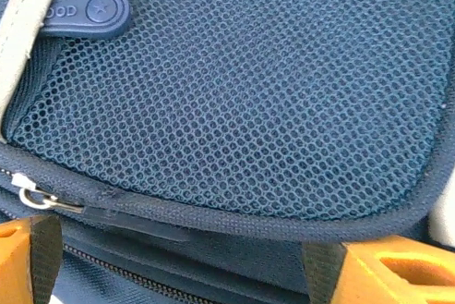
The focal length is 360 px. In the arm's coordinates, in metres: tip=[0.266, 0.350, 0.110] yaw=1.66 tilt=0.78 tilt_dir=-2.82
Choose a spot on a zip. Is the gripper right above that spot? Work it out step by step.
Zip: pixel (86, 212)
Going straight down, the gripper lands at: (185, 239)
Error right in the image ≈ -0.022 m
Error up in the image ≈ 0.007 m
Image right, in the arm's axes = (cos(yaw), sin(yaw)) = (cos(1.66), sin(1.66)) = (-0.089, 0.996)
Image up, in the arm's axes = (-sin(yaw), cos(yaw)) = (-0.996, -0.089)
Move = error right × image right + error up × image up = -0.022 × (-0.089, 0.996) + 0.007 × (-0.996, -0.089) = (-0.005, -0.023) m
New position = tip + move = (0.266, 0.350) + (-0.005, -0.023) = (0.261, 0.327) m
Distance to move = √((-0.005)² + (-0.023)²) = 0.024 m
Lined up (within 0.02 m)? 0.024 ≥ 0.02, so no
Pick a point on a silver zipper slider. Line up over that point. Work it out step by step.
Silver zipper slider: pixel (49, 200)
Going straight down, the gripper lands at: (185, 239)
Error right in the image ≈ -0.031 m
Error up in the image ≈ 0.010 m
Image right, in the arm's axes = (cos(yaw), sin(yaw)) = (cos(1.66), sin(1.66)) = (-0.089, 0.996)
Image up, in the arm's axes = (-sin(yaw), cos(yaw)) = (-0.996, -0.089)
Move = error right × image right + error up × image up = -0.031 × (-0.089, 0.996) + 0.010 × (-0.996, -0.089) = (-0.007, -0.032) m
New position = tip + move = (0.266, 0.350) + (-0.007, -0.032) = (0.259, 0.318) m
Distance to move = √((-0.007)² + (-0.032)²) = 0.033 m
Already lined up (within 0.02 m)? 0.033 ≥ 0.02, so no
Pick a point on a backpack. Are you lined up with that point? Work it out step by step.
Backpack: pixel (215, 73)
Going straight down, the gripper lands at: (185, 239)
Error right in the image ≈ 0.011 m
Error up in the image ≈ 0.040 m
Image right, in the arm's axes = (cos(yaw), sin(yaw)) = (cos(1.66), sin(1.66)) = (-0.089, 0.996)
Image up, in the arm's axes = (-sin(yaw), cos(yaw)) = (-0.996, -0.089)
Move = error right × image right + error up × image up = 0.011 × (-0.089, 0.996) + 0.040 × (-0.996, -0.089) = (-0.041, 0.007) m
New position = tip + move = (0.266, 0.350) + (-0.041, 0.007) = (0.225, 0.357) m
Distance to move = √((-0.041)² + 0.007²) = 0.042 m
Lined up (within 0.02 m)? 0.042 ≥ 0.02, so no
